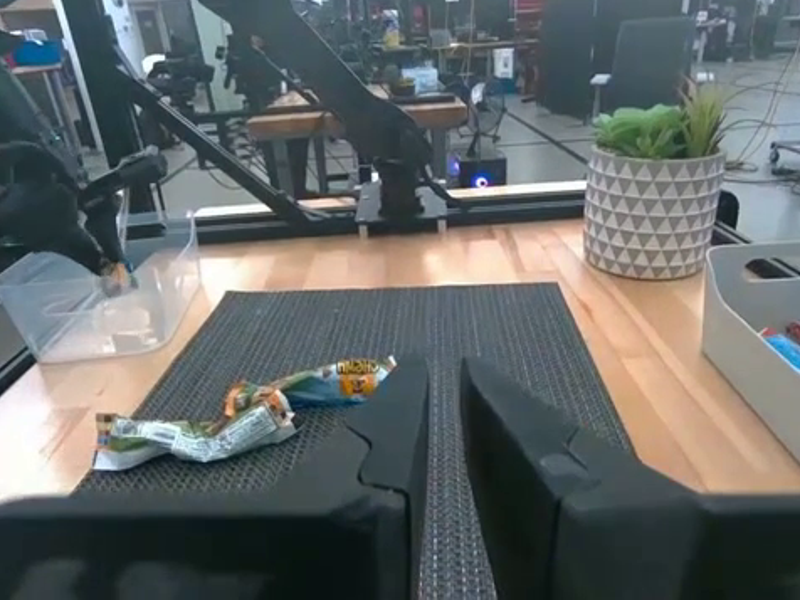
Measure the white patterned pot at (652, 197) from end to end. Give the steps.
Physical size ≈ 12.1 cm
Opposite edges: (649, 278), (655, 159)
Apparent size = √((655 − 649)² + (278 − 159)²) = 119 px
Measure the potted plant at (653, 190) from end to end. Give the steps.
Physical size ≈ 17.0 cm
Opposite edges: (642, 277), (665, 107)
Apparent size = √((665 − 642)² + (277 − 107)²) = 172 px
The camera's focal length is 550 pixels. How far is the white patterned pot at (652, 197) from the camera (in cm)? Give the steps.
Depth = focal length × physical size ÷ apparent size = 550 × 12.1 ÷ 119 = 55.9 cm
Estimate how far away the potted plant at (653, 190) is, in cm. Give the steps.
Depth = focal length × physical size ÷ apparent size = 550 × 17.0 ÷ 172 = 54.4 cm
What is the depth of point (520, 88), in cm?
449.1
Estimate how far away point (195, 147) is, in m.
0.710
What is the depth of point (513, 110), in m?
4.524
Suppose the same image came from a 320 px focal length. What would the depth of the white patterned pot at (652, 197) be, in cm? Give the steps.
Depth = focal length × physical size ÷ apparent size = 320 × 12.1 ÷ 119 = 32.5 cm
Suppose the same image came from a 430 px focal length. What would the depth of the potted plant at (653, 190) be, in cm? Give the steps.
Depth = focal length × physical size ÷ apparent size = 430 × 17.0 ÷ 172 = 42.5 cm
